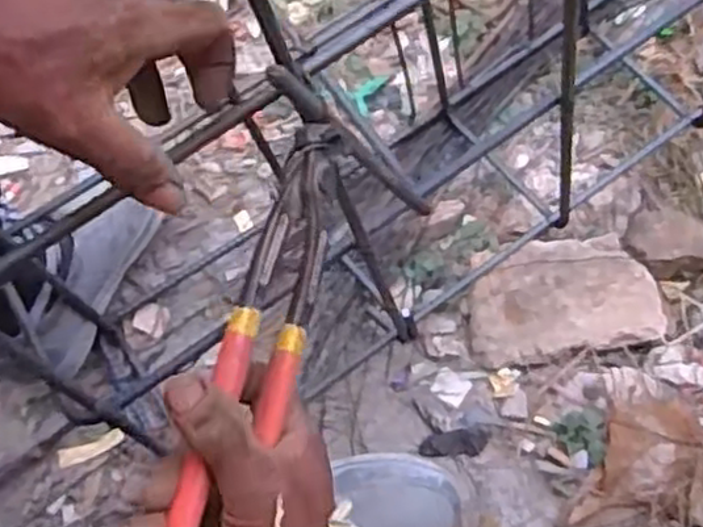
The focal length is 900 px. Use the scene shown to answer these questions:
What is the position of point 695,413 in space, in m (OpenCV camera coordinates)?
(0.313, 0.135, 0.807)

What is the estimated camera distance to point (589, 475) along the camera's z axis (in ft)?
2.621

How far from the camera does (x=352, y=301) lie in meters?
0.859

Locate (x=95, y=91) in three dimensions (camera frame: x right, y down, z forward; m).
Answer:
(-0.105, -0.071, 0.376)

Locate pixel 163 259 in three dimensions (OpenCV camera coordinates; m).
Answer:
(-0.180, -0.005, 0.880)

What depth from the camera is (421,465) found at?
767 millimetres

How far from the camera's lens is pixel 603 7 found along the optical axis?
940mm

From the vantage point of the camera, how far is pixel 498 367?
844 millimetres

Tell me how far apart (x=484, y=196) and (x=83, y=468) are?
0.452 metres

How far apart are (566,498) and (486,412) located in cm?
10.3

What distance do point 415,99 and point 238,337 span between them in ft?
1.871

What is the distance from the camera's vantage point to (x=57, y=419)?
2.710ft

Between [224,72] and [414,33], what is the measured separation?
0.568 meters

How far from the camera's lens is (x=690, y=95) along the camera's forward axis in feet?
2.985

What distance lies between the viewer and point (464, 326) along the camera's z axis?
2.833 feet

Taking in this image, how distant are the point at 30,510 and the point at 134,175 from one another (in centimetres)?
51.1

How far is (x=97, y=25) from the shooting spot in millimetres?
376

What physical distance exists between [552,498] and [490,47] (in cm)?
45.4
